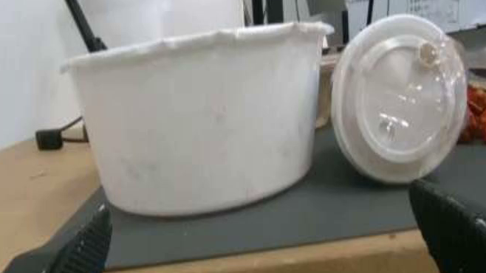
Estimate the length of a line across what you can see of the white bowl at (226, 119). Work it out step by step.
Real size ≈ 17.0 cm
Opposite edges: (90, 140), (316, 106)
Size in the image = √((316 − 90)² + (140 − 106)²) = 229 px
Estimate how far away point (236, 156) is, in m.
0.240
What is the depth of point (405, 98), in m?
0.238
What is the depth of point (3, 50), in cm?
80.1
